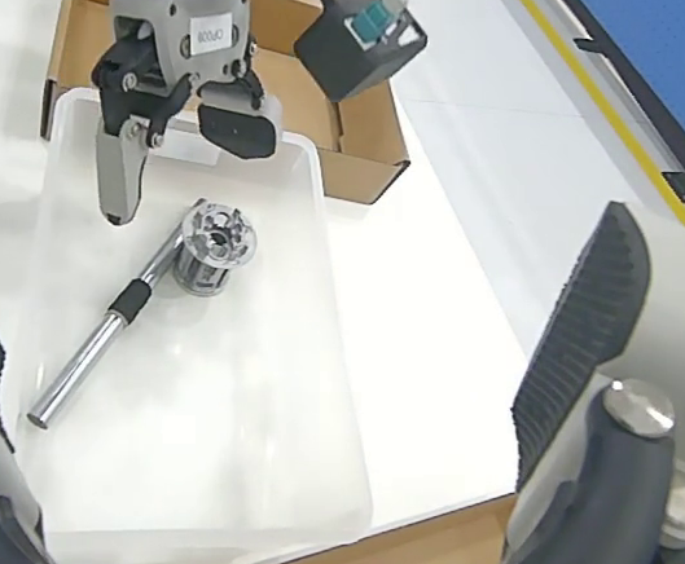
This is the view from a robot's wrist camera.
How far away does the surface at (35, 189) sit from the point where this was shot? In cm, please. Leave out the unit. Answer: 44.5
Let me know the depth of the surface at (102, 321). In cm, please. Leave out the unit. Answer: 42.4
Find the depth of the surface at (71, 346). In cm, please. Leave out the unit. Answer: 40.9
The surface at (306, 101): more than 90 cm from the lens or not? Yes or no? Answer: no
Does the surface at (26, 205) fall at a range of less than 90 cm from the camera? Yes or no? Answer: yes
